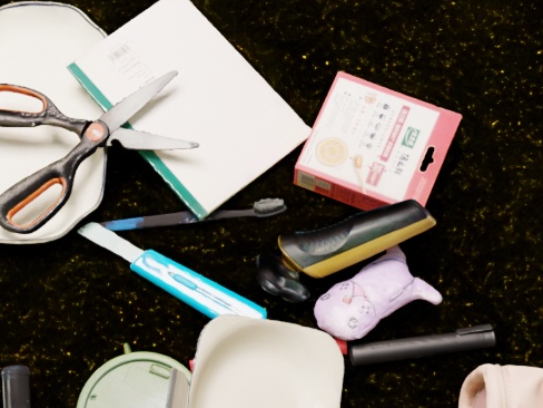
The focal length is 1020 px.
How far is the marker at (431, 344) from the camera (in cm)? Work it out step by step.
Edges: (347, 356), (494, 334)
True size across the line of sight ≈ 13.7 cm
Size in the image = sqrt((494 - 347)^2 + (356 - 334)^2) = 149 px
Depth = focal length * true size / size in the image = 1020 * 13.7 / 149 = 93.8 cm
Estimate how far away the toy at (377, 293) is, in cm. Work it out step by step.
Edges: (318, 327), (423, 280)
True size across the line of sight ≈ 10.6 cm
Size in the image = sqrt((423 - 318)^2 + (327 - 280)^2) = 115 px
Depth = focal length * true size / size in the image = 1020 * 10.6 / 115 = 94.0 cm
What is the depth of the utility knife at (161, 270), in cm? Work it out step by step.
Edges: (82, 226), (259, 318)
True size across the line of sight ≈ 19.0 cm
Size in the image = sqrt((259 - 82)^2 + (318 - 226)^2) = 199 px
Depth = focal length * true size / size in the image = 1020 * 19.0 / 199 = 97.4 cm
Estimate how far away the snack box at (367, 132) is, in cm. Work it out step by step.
Edges: (313, 125), (439, 172)
True size across the line of sight ≈ 13.0 cm
Size in the image = sqrt((439 - 313)^2 + (172 - 125)^2) = 134 px
Depth = focal length * true size / size in the image = 1020 * 13.0 / 134 = 99.0 cm
